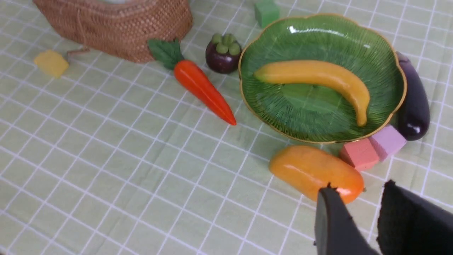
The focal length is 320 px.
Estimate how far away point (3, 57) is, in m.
0.62
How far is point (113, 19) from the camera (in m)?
0.48
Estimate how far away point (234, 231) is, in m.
0.44
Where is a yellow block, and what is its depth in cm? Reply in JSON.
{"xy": [51, 62], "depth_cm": 56.4}
